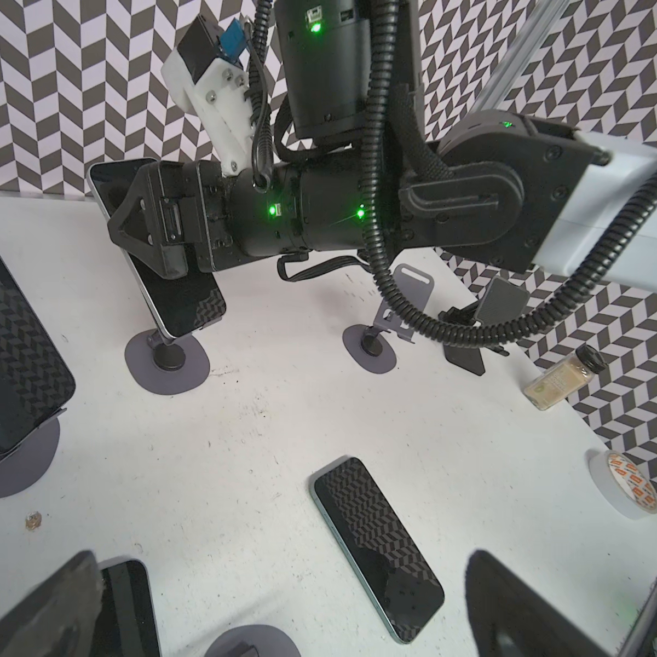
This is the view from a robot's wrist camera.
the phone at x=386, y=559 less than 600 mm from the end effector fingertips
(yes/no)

yes

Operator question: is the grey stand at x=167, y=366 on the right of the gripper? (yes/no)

no

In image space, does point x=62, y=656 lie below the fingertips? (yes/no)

Yes.

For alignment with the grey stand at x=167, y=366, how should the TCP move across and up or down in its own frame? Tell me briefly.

Shift 110 mm left and 90 mm down.

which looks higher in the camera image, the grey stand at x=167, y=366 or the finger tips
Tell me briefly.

The grey stand at x=167, y=366 is higher in the camera image.

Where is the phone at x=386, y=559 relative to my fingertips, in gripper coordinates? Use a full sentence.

Move the gripper 102 mm right, 218 mm down and 166 mm forward.

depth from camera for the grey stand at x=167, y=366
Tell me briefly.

I'd say 383 mm.

